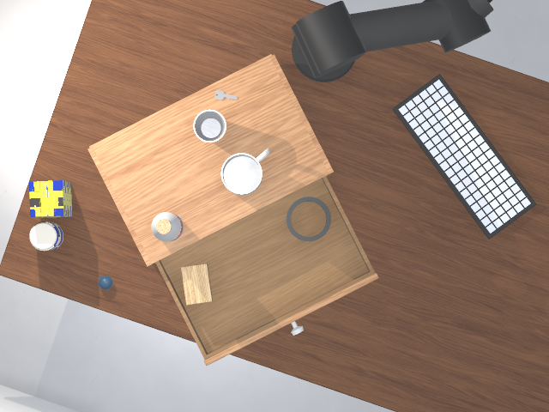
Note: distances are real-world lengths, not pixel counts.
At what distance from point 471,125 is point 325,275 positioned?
0.471 meters

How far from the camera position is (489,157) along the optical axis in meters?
4.722

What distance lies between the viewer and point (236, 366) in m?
5.335

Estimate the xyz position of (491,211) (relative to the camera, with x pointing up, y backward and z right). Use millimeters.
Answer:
(-12, -4723, 476)

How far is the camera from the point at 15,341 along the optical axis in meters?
5.336

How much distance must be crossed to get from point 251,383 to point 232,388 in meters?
0.051

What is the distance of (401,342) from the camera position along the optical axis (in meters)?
4.733

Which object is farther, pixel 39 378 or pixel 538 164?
pixel 39 378

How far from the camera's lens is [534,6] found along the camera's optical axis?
5.349 metres

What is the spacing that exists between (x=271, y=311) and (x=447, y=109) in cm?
59.4

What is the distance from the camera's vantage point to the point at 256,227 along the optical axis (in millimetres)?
4618

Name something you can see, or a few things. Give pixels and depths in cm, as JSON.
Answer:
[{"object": "jar", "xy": [46, 236], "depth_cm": 459.9}, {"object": "block", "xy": [196, 284], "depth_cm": 455.4}]

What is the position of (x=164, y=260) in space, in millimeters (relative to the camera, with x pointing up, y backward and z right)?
(-117, -4617, -237)

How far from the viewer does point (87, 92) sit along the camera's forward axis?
15.555 feet

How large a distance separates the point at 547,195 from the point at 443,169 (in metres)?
0.239

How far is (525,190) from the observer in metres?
4.724

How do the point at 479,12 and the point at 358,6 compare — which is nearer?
the point at 479,12
